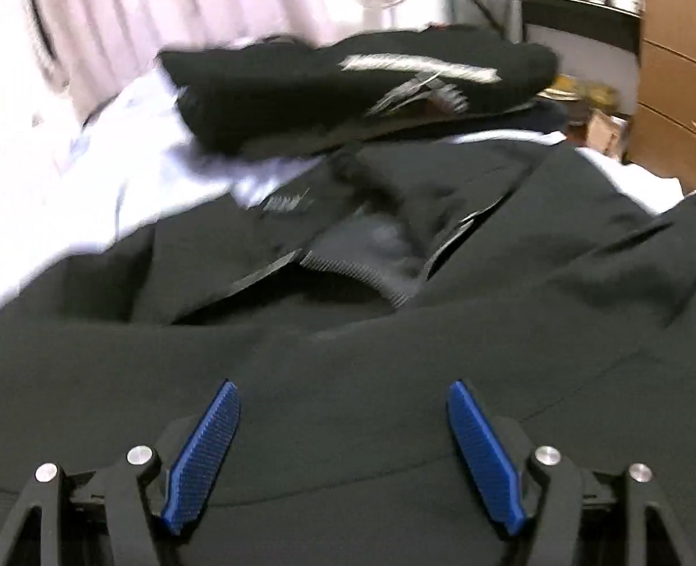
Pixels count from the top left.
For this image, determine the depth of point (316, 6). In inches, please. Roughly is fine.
approximately 48 inches
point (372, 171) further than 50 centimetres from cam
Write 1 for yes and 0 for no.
0
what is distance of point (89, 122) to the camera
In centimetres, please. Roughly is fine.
approximately 113 centimetres
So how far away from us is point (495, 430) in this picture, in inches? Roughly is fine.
approximately 3 inches
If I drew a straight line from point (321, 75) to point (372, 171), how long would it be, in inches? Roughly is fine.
approximately 5 inches
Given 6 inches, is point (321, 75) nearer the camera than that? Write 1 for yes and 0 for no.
0
